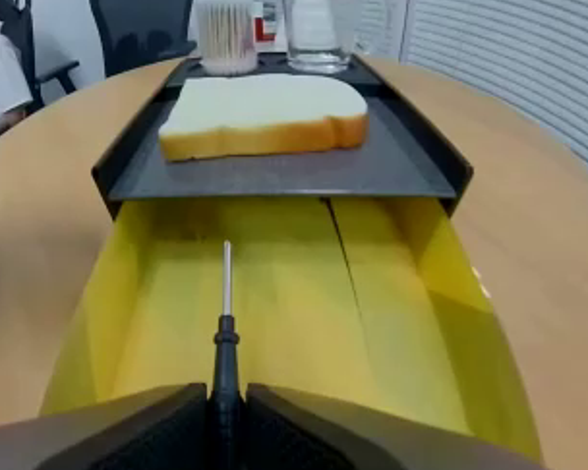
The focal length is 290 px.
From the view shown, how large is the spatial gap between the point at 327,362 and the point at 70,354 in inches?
4.98

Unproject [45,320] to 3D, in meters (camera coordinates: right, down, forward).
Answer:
(-0.165, 0.058, 0.148)

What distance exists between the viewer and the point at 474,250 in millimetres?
225

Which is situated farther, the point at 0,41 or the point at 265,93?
the point at 0,41

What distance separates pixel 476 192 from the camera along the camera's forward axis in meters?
0.281

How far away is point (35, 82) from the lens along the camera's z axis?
31.05 inches

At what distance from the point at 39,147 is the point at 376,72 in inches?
17.52

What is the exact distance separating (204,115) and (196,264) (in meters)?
0.098

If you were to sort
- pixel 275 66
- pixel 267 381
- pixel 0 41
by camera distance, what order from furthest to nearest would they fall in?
pixel 0 41, pixel 275 66, pixel 267 381

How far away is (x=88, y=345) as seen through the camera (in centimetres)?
11.0

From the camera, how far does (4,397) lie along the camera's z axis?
0.351 ft

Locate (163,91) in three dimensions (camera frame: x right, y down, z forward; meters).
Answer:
(-0.108, -0.126, 0.221)

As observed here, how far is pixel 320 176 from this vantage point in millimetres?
164

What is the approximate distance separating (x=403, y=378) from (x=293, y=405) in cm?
8.6

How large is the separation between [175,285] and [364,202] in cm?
15.9

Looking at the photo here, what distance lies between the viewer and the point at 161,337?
14.9 centimetres

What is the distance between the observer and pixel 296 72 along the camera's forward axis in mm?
263

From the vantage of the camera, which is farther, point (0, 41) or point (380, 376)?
point (0, 41)

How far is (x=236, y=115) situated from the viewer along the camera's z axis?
6.72 inches

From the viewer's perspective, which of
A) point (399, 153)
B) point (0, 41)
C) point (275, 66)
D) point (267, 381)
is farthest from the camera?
point (0, 41)

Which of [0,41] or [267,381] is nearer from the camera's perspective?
[267,381]

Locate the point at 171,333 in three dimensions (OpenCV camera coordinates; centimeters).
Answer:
(-6.9, 5.7, 15.1)

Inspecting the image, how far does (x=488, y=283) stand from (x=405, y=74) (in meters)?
0.519
